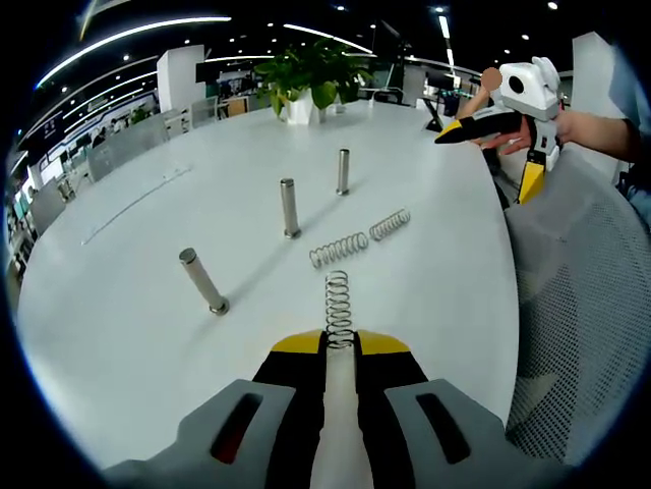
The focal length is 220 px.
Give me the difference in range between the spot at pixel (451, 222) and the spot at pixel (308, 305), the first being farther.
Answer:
8.3 centimeters
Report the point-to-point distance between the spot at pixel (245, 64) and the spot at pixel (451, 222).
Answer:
648.4 centimeters
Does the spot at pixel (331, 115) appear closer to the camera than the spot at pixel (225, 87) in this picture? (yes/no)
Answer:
yes
